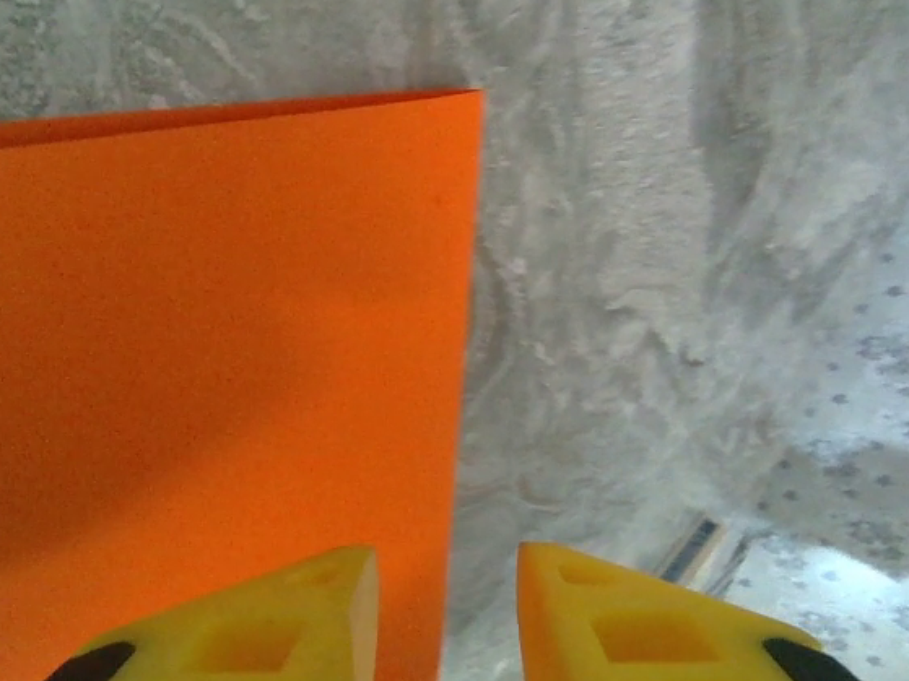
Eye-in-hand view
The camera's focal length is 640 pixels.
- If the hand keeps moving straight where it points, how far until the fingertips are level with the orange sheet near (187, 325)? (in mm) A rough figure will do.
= 16
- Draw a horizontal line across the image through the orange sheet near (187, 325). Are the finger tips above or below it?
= Below.
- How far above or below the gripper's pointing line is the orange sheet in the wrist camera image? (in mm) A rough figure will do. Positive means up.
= 33
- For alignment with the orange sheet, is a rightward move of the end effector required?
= No.
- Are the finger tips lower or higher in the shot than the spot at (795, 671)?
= Higher.
